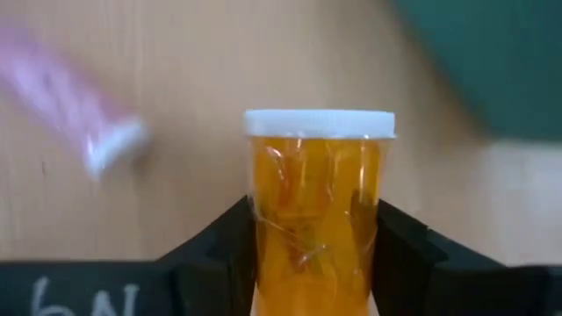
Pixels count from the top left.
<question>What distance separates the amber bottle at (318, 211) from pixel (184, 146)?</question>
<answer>Approximately 0.075 m</answer>
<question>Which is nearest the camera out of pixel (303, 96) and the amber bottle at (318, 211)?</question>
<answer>The amber bottle at (318, 211)</answer>
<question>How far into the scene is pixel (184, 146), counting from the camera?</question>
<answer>Approximately 0.125 m</answer>
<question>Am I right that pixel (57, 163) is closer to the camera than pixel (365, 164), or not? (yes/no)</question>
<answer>No</answer>
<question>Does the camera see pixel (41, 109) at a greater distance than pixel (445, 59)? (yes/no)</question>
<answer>No</answer>
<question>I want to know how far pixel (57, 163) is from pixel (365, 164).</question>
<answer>Approximately 0.118 m</answer>
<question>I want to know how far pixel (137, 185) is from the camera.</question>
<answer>Approximately 0.120 m</answer>
